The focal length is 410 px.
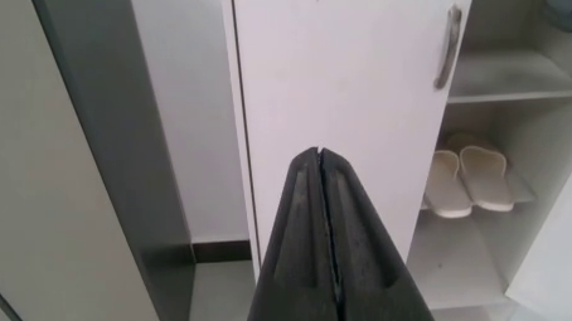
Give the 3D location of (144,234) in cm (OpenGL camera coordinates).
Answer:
(-22.3, -11.8, -64.5)

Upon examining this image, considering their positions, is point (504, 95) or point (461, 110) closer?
point (504, 95)

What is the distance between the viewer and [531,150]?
0.686 m

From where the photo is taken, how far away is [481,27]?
70.3 centimetres

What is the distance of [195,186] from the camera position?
2.880ft

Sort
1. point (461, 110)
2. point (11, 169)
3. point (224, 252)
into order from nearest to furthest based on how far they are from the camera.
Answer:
point (11, 169) → point (461, 110) → point (224, 252)

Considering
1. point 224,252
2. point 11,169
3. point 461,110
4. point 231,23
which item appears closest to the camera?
point 231,23

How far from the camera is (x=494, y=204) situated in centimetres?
64.3

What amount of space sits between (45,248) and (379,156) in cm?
48.6

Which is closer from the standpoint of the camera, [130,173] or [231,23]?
[231,23]

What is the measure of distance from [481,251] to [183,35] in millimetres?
704

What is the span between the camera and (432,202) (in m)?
0.654

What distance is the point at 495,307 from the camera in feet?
2.648

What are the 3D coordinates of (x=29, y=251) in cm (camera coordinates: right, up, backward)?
(-36.9, -13.1, -58.6)

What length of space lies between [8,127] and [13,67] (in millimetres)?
78

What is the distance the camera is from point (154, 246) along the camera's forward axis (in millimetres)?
693

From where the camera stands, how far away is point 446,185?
685mm

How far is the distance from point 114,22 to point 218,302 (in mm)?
627

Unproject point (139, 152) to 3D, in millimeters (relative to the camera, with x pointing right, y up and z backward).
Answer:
(-228, 11, -644)

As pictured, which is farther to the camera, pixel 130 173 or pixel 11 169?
pixel 130 173

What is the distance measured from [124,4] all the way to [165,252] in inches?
16.58

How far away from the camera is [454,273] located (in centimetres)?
79.5

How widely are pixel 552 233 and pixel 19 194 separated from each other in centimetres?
77.0
